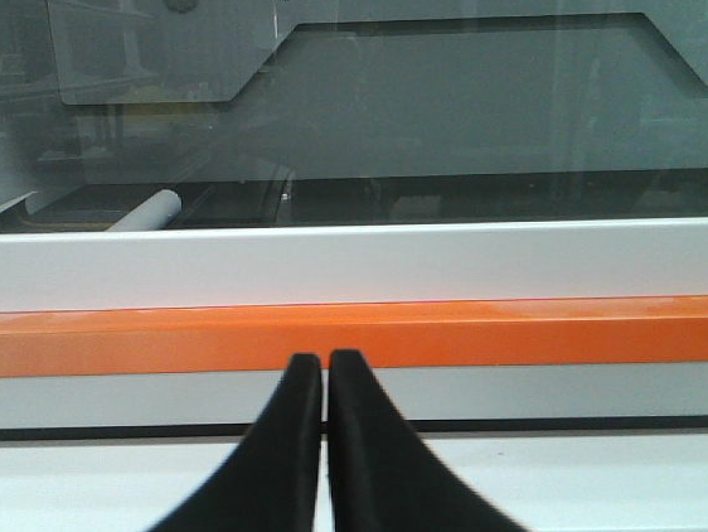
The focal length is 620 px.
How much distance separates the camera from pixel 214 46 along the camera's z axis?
0.91 meters

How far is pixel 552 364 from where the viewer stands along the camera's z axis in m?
0.28

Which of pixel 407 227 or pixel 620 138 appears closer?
pixel 407 227

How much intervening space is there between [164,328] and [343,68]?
0.76 m

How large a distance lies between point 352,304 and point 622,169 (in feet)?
2.85

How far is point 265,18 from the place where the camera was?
898 millimetres

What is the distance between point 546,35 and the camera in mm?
942

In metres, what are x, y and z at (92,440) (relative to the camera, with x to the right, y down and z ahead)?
(-0.131, 0.088, 0.313)

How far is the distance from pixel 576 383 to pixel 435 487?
9.68 inches

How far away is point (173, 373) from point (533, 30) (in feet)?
2.77

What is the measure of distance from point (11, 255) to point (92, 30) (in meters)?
0.74

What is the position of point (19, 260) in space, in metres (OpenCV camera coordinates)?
(-0.152, -0.003, 0.277)

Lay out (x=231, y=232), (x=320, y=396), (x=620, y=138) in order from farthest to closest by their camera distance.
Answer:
1. (x=620, y=138)
2. (x=231, y=232)
3. (x=320, y=396)

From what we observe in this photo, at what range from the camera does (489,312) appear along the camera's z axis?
0.28 metres

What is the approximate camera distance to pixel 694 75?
37.96 inches

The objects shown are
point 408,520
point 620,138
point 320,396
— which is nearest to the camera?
point 408,520

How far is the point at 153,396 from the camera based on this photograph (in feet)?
0.97

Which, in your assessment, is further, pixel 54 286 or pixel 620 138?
pixel 620 138

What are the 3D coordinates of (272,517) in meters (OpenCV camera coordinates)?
(-0.009, 0.027, 0.067)

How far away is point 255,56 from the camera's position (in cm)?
92.0

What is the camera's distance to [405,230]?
27.8 cm

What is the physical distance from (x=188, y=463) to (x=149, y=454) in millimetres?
21
